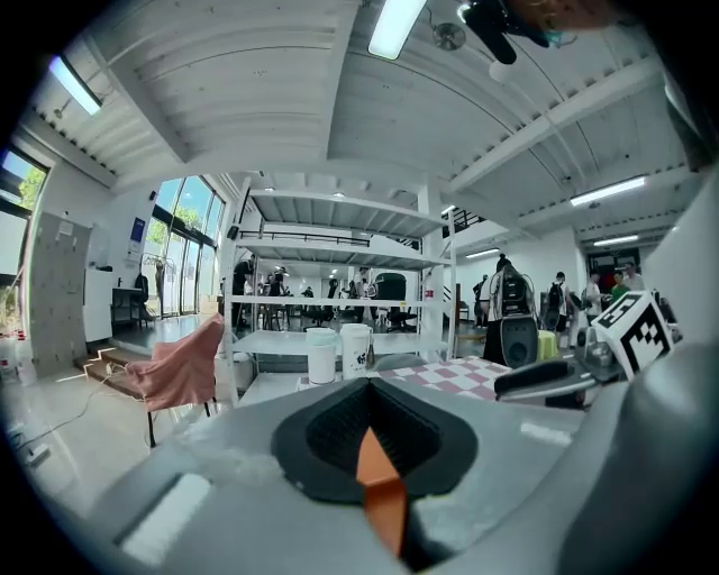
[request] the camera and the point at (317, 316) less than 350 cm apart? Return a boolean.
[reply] true
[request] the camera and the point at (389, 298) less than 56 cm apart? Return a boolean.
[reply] false
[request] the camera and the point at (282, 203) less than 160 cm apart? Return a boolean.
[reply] true
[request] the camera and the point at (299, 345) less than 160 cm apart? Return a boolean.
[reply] true
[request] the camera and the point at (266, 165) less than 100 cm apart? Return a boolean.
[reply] false
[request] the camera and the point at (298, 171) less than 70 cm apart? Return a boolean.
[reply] false
